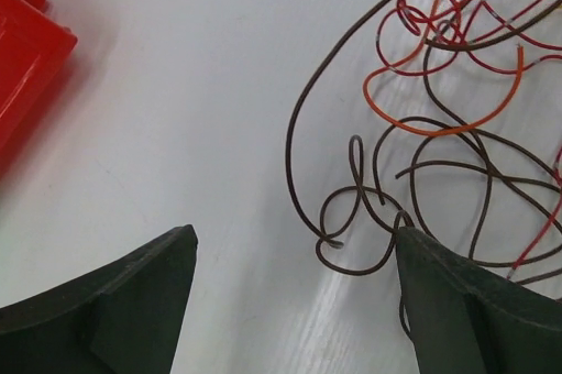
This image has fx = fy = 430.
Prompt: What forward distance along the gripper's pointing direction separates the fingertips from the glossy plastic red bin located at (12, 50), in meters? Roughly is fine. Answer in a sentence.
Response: Counting only the direction the gripper points, the glossy plastic red bin located at (12, 50) is ahead of the jaw tips by 0.09 meters.

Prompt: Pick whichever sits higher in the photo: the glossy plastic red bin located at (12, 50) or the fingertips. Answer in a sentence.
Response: The glossy plastic red bin located at (12, 50) is higher in the photo.

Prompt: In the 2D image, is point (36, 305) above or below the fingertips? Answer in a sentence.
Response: In the 2D image, point (36, 305) is below the fingertips.

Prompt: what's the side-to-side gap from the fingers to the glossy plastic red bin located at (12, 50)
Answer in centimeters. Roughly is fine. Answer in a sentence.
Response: I need to move sideways to line up with the glossy plastic red bin located at (12, 50), and the move is 13 centimeters left.

